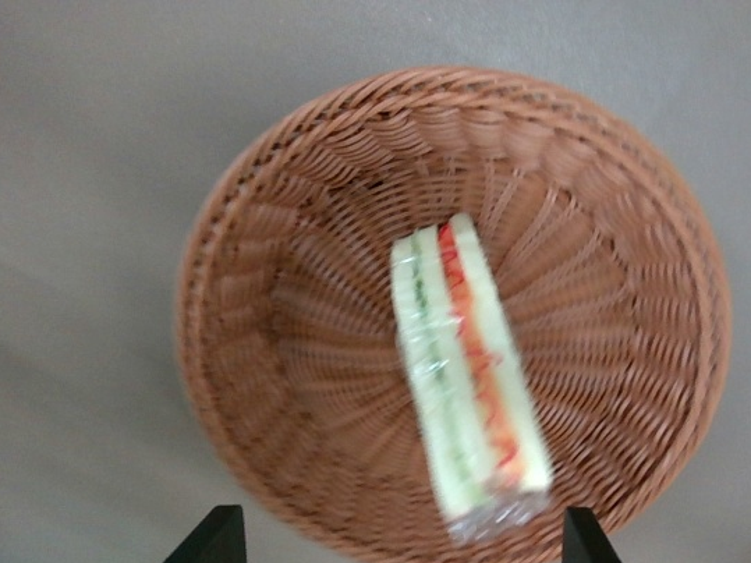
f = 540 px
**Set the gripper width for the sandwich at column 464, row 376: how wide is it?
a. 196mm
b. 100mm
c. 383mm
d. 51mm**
d.

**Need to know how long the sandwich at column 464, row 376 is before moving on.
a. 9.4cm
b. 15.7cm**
b.

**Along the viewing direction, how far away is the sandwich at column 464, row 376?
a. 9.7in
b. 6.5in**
a.

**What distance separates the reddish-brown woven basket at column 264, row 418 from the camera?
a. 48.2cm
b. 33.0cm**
b.

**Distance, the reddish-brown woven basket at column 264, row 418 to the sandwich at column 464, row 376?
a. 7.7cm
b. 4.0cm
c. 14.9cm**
c.

